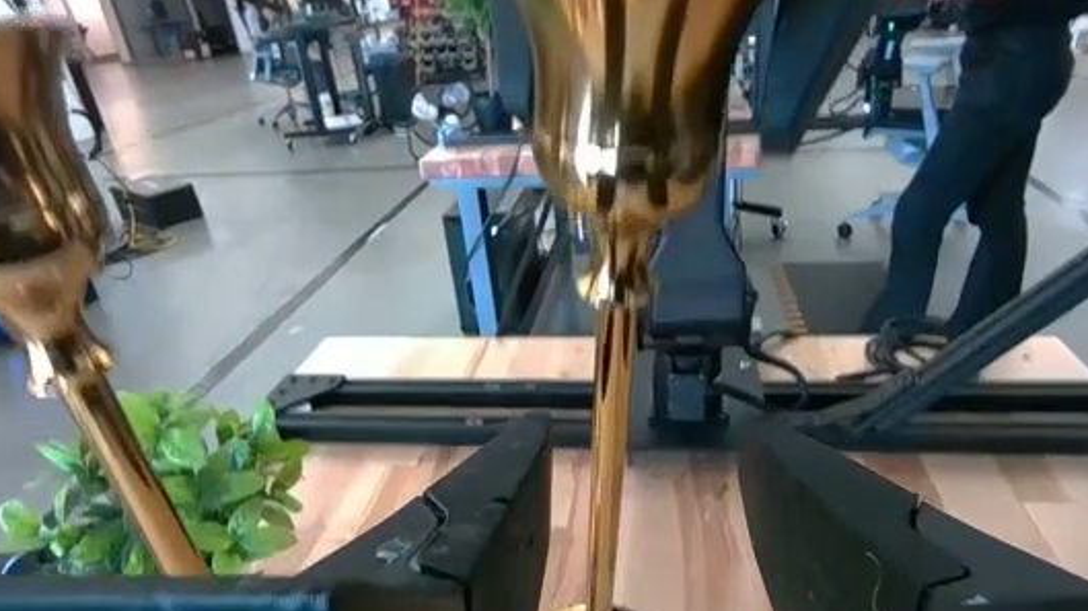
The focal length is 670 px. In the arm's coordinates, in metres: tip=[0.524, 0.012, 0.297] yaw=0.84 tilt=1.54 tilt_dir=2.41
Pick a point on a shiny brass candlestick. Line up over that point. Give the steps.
Shiny brass candlestick: pixel (13, 204)
Going straight down, the gripper lands at: (648, 458)
Offset right in the picture ≈ -0.077 m
Offset up in the picture ≈ -0.015 m, after correcting for the viewing angle (in raw pixels, the point is above the landing spot)
Picture right, in the arm's axes = (cos(yaw), sin(yaw)) = (cos(0.84), sin(0.84)) = (0.667, 0.745)
Picture up, in the arm's axes = (-sin(yaw), cos(yaw)) = (-0.745, 0.667)
Move = offset right × picture right + offset up × picture up = -0.077 × (0.667, 0.745) + (-0.015) × (-0.745, 0.667) = (-0.040, -0.067) m
New position = tip + move = (0.524, 0.012) + (-0.040, -0.067) = (0.484, -0.055) m
Distance to move = √((-0.040)² + (-0.067)²) = 0.078 m
Lined up already (within 0.02 m)? 0.078 ≥ 0.02, so no
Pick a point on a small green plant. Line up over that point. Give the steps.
Small green plant: pixel (227, 468)
Going straight down, the gripper lands at: (648, 458)
Offset right in the picture ≈ -0.213 m
Offset up in the picture ≈ 0.213 m
Picture right, in the arm's axes = (cos(yaw), sin(yaw)) = (cos(0.84), sin(0.84)) = (0.667, 0.745)
Picture up, in the arm's axes = (-sin(yaw), cos(yaw)) = (-0.745, 0.667)
Move = offset right × picture right + offset up × picture up = -0.213 × (0.667, 0.745) + 0.213 × (-0.745, 0.667) = (-0.301, -0.017) m
New position = tip + move = (0.524, 0.012) + (-0.301, -0.017) = (0.223, -0.005) m
Distance to move = √((-0.301)² + (-0.017)²) = 0.301 m
Lined up already (within 0.02 m)? 0.301 ≥ 0.02, so no
